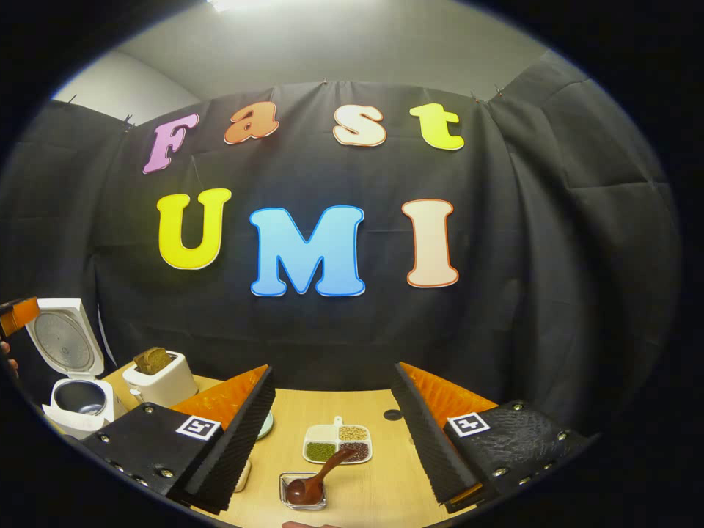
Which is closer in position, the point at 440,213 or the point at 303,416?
the point at 303,416

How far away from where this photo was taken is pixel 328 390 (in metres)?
0.63

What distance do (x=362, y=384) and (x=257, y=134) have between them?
3.299 feet

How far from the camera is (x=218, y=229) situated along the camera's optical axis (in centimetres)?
63.4

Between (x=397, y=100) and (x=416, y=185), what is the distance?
466 millimetres

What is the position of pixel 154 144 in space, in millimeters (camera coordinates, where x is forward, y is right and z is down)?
(603, -827, -599)

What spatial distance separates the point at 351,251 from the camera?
0.65m

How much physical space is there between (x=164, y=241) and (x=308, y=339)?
2.017 ft

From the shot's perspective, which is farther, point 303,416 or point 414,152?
point 414,152

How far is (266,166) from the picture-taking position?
0.66 metres

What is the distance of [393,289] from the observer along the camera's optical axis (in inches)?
25.66

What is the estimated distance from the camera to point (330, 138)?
0.68m

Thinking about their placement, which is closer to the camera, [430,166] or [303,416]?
[303,416]

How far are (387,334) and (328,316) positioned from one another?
0.588ft

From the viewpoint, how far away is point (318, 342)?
63.8 cm

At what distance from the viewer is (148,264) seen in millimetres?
603

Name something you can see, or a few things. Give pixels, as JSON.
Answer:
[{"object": "inner pot", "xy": [77, 398]}, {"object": "wooden table", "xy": [374, 491]}, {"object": "pale plate", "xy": [265, 426]}, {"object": "small clear holder", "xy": [320, 505]}]

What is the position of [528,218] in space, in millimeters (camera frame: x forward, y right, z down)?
(604, 591, -173)
